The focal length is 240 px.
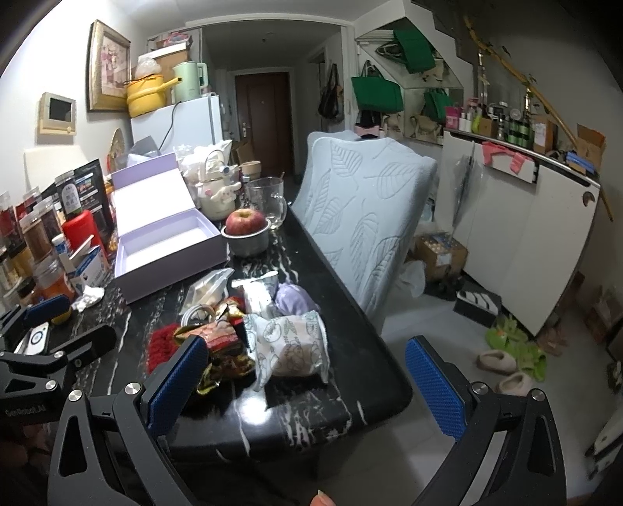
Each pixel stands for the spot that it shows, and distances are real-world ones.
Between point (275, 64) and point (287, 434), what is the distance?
164.75 inches

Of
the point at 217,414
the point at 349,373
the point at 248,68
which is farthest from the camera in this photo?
the point at 248,68

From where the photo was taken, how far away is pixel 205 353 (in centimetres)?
10.5

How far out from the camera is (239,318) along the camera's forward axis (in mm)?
280

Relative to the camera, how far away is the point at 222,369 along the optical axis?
222 mm

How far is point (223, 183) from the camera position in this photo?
570 mm

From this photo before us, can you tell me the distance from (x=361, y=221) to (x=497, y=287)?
1.284 m

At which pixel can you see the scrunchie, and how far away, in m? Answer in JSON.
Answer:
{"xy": [162, 345], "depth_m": 0.225}

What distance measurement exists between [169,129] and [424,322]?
174.6cm

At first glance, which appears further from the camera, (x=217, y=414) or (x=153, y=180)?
(x=153, y=180)

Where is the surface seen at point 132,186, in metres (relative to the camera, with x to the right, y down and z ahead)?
(-0.525, -0.239, 0.556)

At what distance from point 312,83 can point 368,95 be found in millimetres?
1705

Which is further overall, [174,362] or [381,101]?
[381,101]

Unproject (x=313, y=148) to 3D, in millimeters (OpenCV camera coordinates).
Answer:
(20, -351, 658)

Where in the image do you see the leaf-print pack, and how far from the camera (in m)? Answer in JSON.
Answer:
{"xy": [290, 345], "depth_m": 0.216}

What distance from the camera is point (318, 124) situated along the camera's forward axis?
9.557 feet

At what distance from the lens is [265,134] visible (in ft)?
11.516

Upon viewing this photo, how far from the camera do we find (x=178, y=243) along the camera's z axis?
0.519 m

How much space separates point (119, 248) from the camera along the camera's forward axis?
1.360 feet
